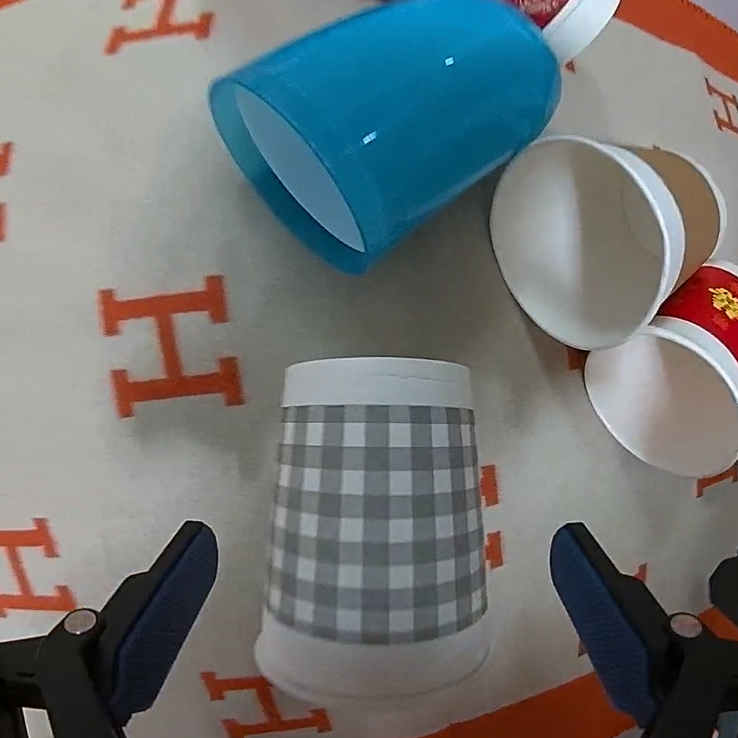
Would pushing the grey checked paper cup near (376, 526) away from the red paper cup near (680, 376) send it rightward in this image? no
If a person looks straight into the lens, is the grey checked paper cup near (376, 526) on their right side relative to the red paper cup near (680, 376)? yes
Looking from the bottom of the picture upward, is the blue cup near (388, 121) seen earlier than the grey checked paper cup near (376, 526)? no
